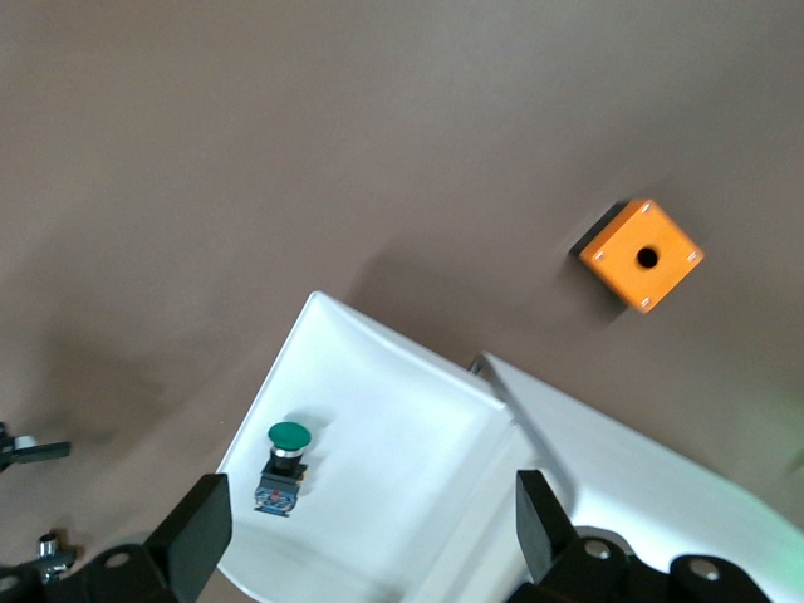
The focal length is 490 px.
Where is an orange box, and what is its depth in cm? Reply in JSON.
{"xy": [637, 250], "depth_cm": 44.1}
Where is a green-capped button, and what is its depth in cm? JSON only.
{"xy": [289, 436], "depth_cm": 42.8}
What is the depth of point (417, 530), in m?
0.471
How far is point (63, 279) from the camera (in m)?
0.505
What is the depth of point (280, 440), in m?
0.424
